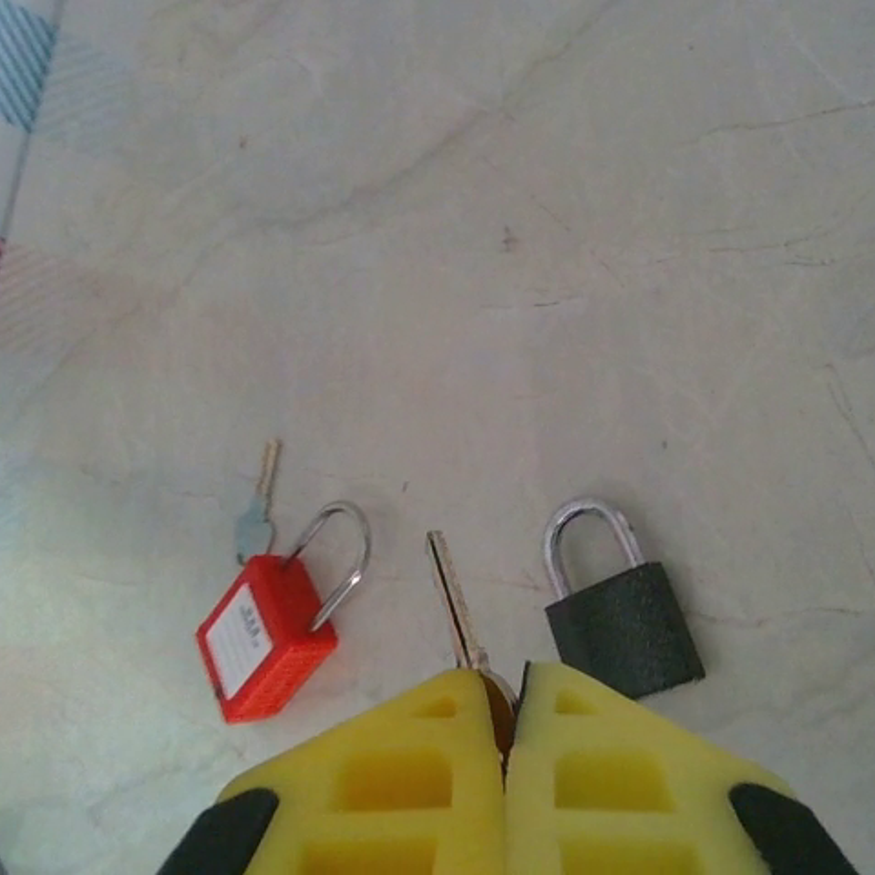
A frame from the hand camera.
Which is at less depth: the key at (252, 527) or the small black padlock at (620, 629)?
small black padlock
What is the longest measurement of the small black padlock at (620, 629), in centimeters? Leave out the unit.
5.1
